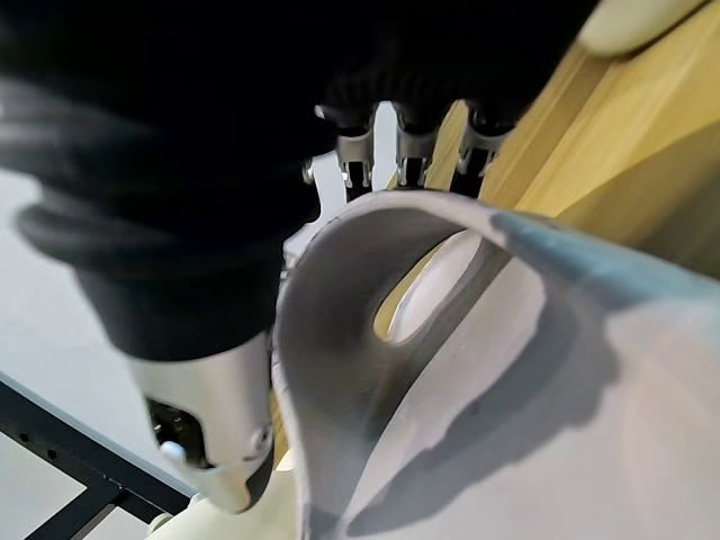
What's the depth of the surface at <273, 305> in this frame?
Its depth is about 72 mm.

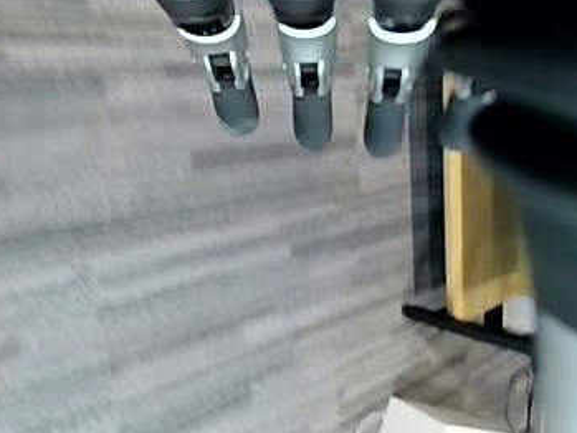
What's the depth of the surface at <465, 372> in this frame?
Its depth is about 1216 mm.

